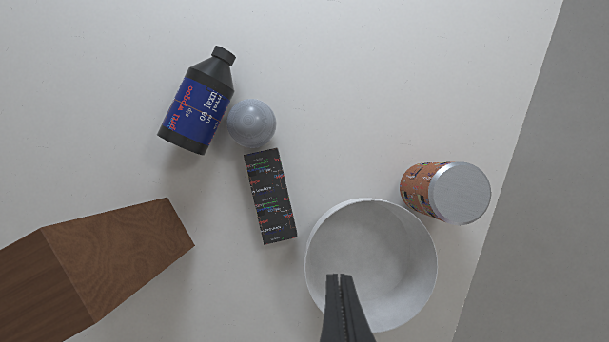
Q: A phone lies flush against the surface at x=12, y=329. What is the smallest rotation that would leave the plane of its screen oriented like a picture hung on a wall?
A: 90 deg
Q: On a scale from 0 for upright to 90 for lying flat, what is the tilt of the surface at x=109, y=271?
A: 0 deg
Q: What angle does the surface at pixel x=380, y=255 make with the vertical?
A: 90 deg
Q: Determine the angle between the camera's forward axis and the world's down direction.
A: 2 deg
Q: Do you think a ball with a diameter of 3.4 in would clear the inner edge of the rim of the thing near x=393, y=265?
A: yes
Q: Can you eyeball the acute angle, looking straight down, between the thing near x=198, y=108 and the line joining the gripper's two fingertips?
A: 66 deg
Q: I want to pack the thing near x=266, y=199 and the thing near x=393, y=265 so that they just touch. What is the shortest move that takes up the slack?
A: 0.6 in
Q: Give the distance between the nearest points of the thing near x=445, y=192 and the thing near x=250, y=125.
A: 7.7 in
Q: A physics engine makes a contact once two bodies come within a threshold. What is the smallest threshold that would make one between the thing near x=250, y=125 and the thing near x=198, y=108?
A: 0.3 in
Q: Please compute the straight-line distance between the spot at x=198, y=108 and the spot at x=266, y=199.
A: 5.9 in
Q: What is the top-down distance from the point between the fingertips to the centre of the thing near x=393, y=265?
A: 4.6 in
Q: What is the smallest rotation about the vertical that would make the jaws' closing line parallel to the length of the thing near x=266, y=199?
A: 76 deg
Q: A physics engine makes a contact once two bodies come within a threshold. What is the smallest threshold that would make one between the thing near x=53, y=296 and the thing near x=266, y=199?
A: 4.0 in
